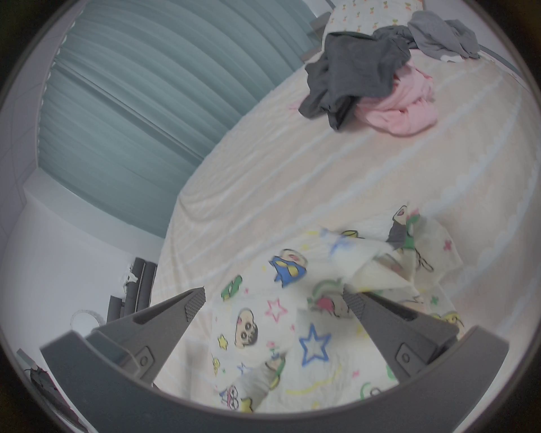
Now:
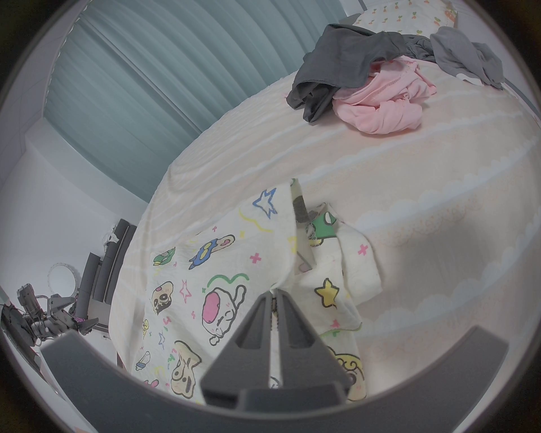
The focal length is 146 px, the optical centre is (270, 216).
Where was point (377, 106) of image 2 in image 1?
[403, 110]
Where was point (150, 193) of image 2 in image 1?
[163, 228]
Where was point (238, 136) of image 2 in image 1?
[256, 154]
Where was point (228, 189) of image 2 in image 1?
[275, 207]
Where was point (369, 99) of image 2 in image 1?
[396, 105]
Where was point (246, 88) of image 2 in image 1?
[237, 107]
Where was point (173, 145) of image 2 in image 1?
[177, 176]
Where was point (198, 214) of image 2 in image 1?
[246, 239]
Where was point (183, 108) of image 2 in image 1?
[179, 138]
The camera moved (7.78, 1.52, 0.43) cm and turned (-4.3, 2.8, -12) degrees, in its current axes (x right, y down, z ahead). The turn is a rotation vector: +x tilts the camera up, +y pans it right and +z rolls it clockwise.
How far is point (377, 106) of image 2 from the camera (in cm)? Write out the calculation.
Same point in image 1: (403, 110)
Lens distortion: too large to triangulate
Depth ~ 12.4 cm
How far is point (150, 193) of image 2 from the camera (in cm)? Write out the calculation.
Same point in image 1: (163, 228)
Lens distortion: too large to triangulate
Depth ~ 180.4 cm
